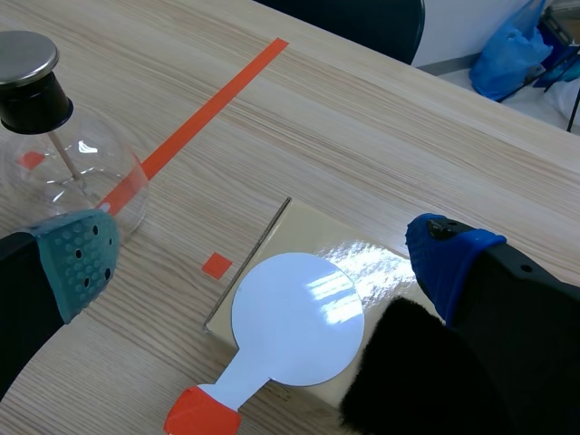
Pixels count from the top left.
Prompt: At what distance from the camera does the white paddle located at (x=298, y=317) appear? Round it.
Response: 0.18 metres

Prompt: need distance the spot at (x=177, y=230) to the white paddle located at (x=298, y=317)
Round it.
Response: 0.18 metres

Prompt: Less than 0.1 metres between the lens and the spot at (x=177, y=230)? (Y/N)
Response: N

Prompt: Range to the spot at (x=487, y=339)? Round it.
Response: 0.08 metres

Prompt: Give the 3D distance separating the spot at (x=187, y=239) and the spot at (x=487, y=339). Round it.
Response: 0.27 metres

